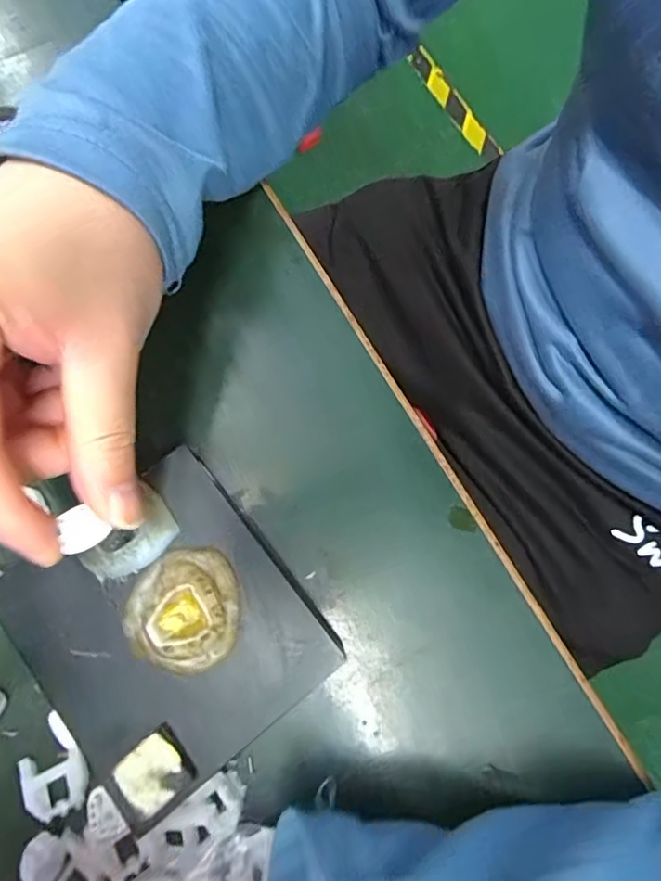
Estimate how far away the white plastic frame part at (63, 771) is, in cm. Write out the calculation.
Opposite edges: (51, 711), (51, 822)
Physical size ≈ 4.1 cm
Apparent size = 822 − 711 = 111 px
Focal length ≈ 530 px
Depth = focal length × physical size / apparent size = 530 × 4.1 / 111 = 19.6 cm
